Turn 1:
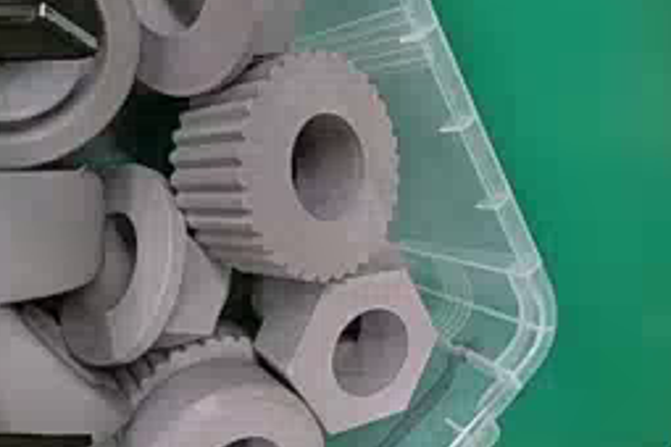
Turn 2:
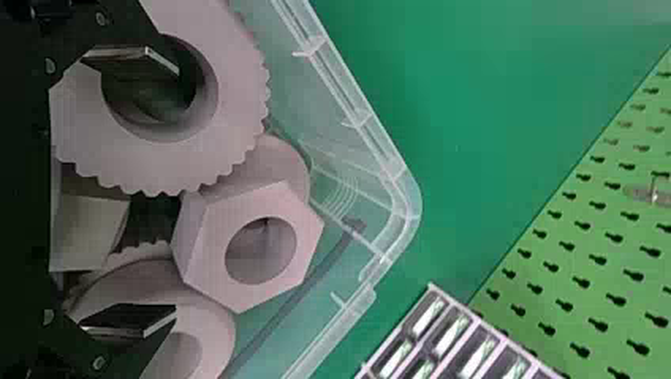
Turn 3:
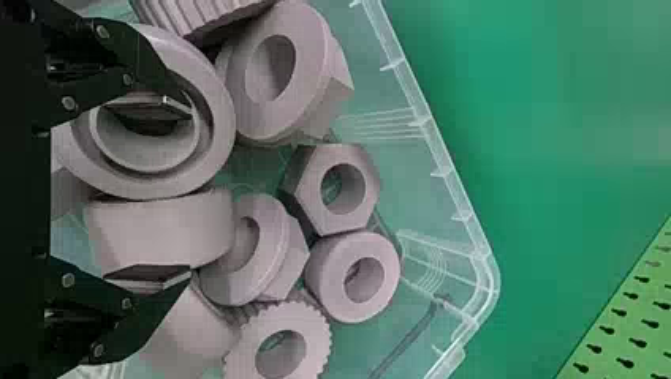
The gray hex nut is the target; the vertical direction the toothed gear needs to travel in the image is up.
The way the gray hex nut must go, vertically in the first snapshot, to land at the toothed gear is up.
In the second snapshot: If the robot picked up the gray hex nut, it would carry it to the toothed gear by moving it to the left in the frame.
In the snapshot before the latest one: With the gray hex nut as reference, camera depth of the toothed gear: closer.
